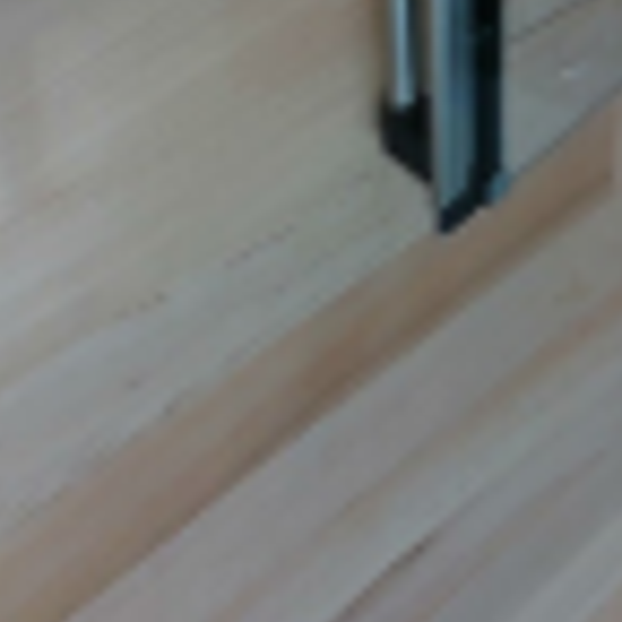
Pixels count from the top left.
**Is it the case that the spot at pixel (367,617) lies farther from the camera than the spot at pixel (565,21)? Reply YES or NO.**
YES

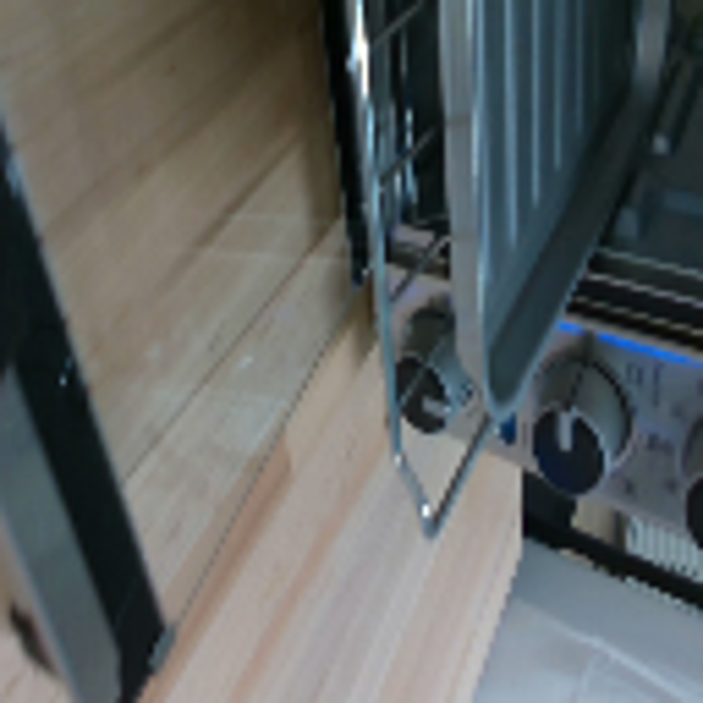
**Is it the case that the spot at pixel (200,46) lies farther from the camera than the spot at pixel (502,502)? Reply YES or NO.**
NO

